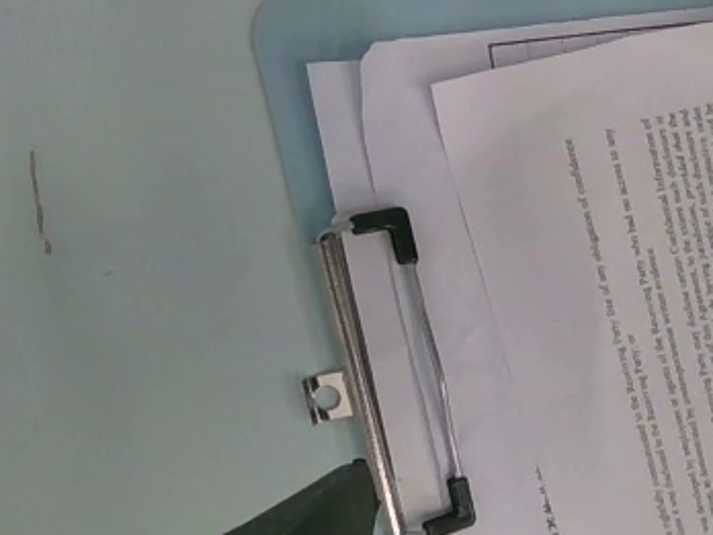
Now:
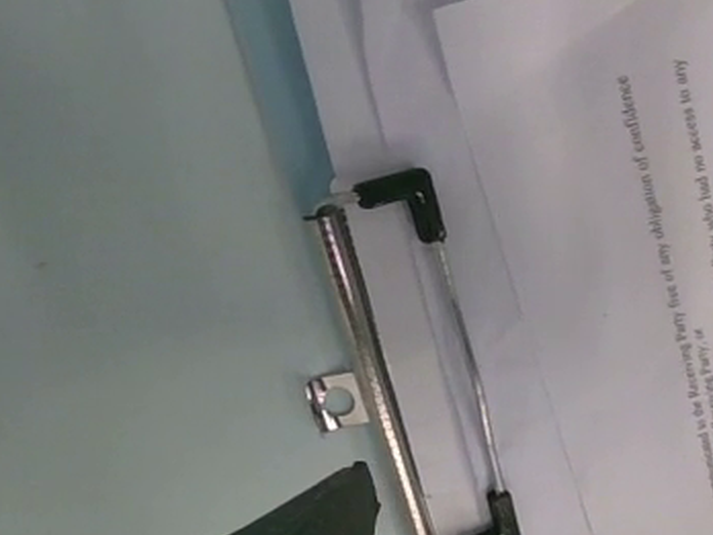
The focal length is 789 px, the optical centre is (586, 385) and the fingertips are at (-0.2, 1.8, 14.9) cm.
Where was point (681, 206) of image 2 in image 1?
[613, 236]
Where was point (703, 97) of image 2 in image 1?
[627, 156]
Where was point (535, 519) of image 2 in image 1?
[490, 504]
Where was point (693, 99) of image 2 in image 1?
[620, 157]
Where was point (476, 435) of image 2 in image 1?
[439, 426]
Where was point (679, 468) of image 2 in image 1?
[623, 457]
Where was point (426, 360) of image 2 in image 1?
[400, 361]
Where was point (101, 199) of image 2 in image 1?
[155, 225]
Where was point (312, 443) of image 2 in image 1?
[303, 435]
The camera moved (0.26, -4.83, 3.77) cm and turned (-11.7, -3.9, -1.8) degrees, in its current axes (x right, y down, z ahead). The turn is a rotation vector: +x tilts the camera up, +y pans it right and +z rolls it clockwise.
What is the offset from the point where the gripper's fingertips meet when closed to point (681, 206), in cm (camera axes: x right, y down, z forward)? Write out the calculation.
Match in image 1: (613, 236)
Lens distortion: small
Without the rotation = (613, 236) rotated by (11.7, 3.9, 1.8) degrees = (678, 61)
Parallax in y = 61 - 206 = -145 px
Pixels from centre = 61 - 385 = -324 px
Depth = (focal length × move down - pixels from centre × move ahead) / parallax = (789 × (-4.83) - (-324) × 3.77) / (-145) = (-3810.87 - (-1221.48)) / (-145) = -2589.39 / (-145) = 17.9 cm
Right of the camera = (x - centre x) × depth / focal length = (681 - 586) × 17.9 / 789 = 2.2 cm
Down from the camera = (y - centre y) × depth / focal length = (206 - 385) × 17.9 / 789 = -4.1 cm
Offset = (right, down, depth) - fingertips = (2.2, -4.1, 17.9) - (-0.2, 1.8, 14.9) = (2.4, -5.9, 3.0) cm
Between the fingers? no
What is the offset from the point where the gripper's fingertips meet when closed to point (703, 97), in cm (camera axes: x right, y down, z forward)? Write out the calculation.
Match in image 1: (627, 156)
Lens distortion: small
Without the rotation = (627, 156) rotated by (11.7, 3.9, 1.8) degrees = (698, -32)
Parallax in y = -32 - 97 = -129 px
Pixels from centre = -32 - 385 = -417 px
Depth = (focal length × move down - pixels from centre × move ahead) / parallax = (789 × (-4.83) - (-417) × 3.77) / (-129) = (-3810.87 - (-1572.09)) / (-129) = -2238.78 / (-129) = 17.4 cm
Right of the camera = (x - centre x) × depth / focal length = (703 - 586) × 17.4 / 789 = 2.6 cm
Down from the camera = (y - centre y) × depth / focal length = (97 - 385) × 17.4 / 789 = -6.4 cm
Offset = (right, down, depth) - fingertips = (2.6, -6.4, 17.4) - (-0.2, 1.8, 14.9) = (2.8, -8.2, 2.5) cm
Between the fingers? no
